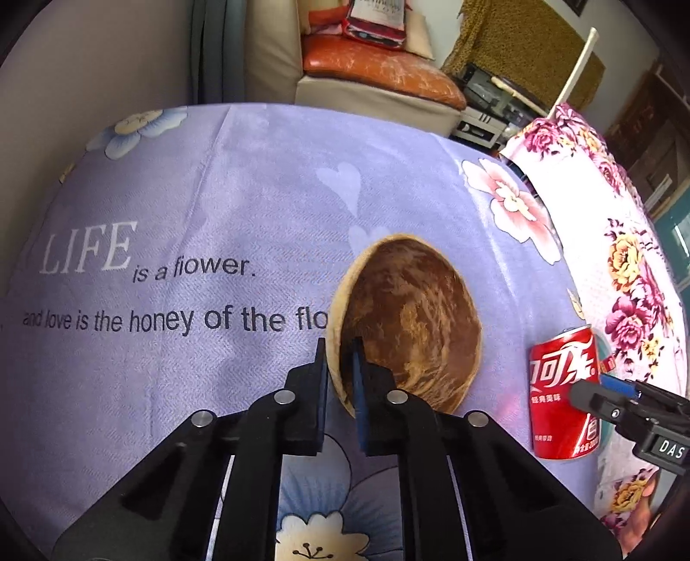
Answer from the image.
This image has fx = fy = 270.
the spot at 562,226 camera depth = 0.427 m
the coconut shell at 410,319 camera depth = 0.151 m
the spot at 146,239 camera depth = 0.144 m
